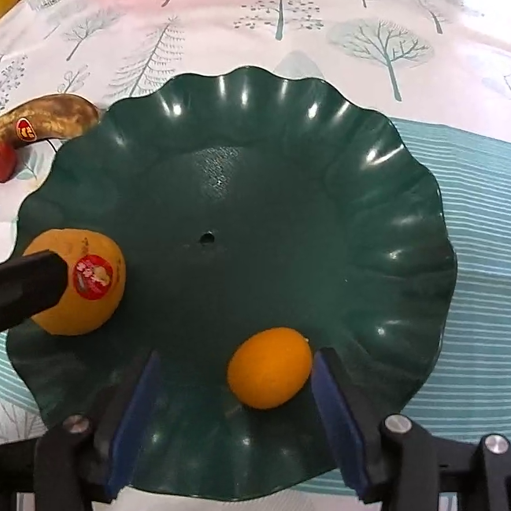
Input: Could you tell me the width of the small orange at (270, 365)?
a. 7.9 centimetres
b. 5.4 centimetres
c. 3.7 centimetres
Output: c
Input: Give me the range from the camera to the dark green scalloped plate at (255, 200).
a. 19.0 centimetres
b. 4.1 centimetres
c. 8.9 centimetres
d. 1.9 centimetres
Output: a
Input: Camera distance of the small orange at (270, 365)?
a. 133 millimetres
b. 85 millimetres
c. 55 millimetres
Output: a
